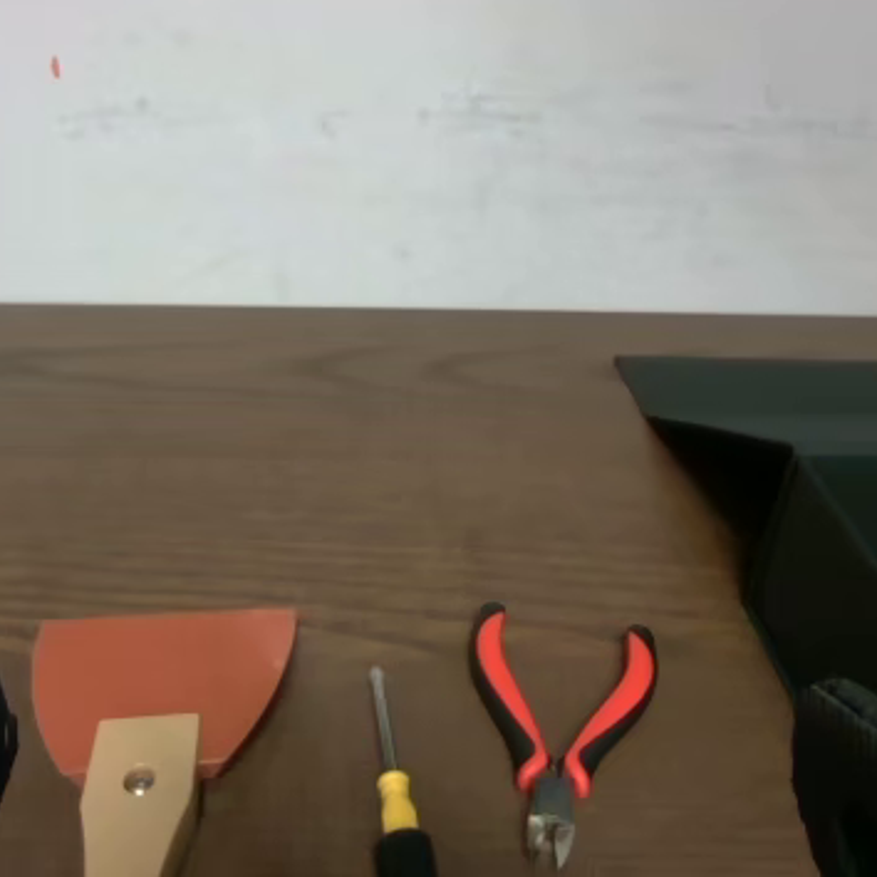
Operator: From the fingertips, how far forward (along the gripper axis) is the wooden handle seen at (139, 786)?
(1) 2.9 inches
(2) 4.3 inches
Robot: (2)
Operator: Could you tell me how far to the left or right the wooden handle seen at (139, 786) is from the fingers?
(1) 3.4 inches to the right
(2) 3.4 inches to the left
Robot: (2)
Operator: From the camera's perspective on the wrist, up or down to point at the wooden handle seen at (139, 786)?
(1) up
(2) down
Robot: (2)
